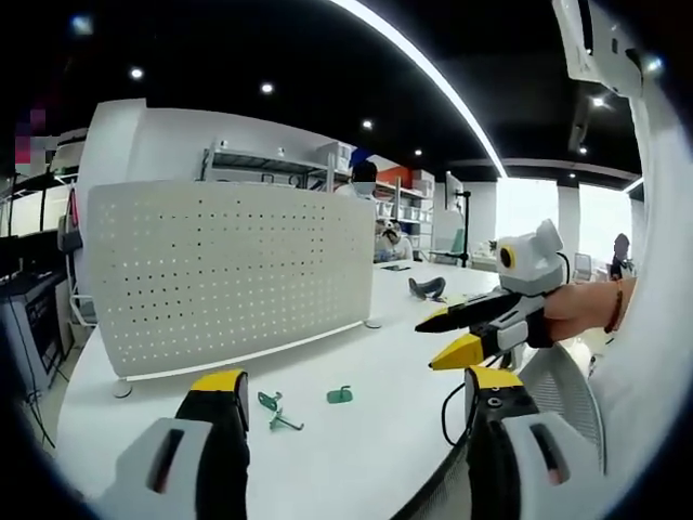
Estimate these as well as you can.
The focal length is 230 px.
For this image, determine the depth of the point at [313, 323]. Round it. 22 inches
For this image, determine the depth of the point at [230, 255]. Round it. 16 inches
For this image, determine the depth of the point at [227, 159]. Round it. 79 inches
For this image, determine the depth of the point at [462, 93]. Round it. 86 inches
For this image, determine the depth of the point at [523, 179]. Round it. 168 inches
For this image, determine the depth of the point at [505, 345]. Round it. 7 inches
